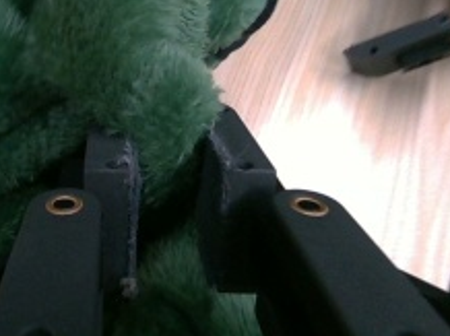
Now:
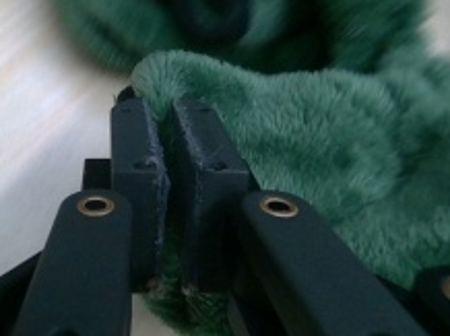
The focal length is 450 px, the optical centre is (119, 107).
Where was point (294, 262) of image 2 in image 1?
on the gripper
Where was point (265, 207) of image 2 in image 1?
on the gripper
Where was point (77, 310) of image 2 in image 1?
on the gripper
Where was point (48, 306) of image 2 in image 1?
on the gripper
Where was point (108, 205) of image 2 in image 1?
on the gripper
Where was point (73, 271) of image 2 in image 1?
on the gripper
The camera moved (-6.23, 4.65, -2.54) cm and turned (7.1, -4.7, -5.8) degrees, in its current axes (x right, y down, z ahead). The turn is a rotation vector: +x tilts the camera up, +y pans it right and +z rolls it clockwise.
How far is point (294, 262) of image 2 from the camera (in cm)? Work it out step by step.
Same point in image 1: it moves with the camera, so can't triangulate
Depth by eye ≈ 5.8 cm
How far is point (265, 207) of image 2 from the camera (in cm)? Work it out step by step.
Same point in image 1: it moves with the camera, so can't triangulate
Depth by eye ≈ 7.0 cm
